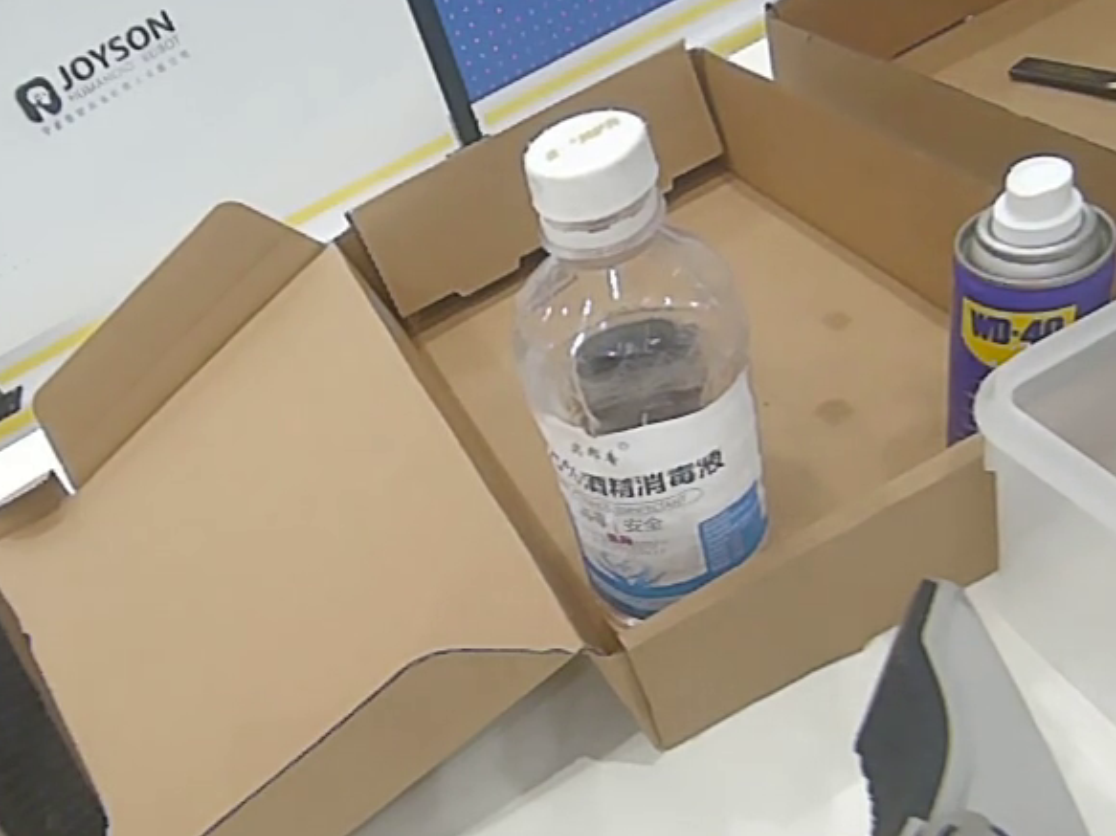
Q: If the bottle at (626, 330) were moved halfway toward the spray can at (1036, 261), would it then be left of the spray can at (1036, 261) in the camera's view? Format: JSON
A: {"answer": "yes"}
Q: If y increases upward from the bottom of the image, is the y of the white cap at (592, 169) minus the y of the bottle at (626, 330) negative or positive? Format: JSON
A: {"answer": "positive"}
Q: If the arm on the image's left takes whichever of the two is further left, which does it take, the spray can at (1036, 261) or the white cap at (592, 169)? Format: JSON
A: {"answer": "the white cap"}
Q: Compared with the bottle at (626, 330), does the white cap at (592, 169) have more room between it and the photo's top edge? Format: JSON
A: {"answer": "no"}
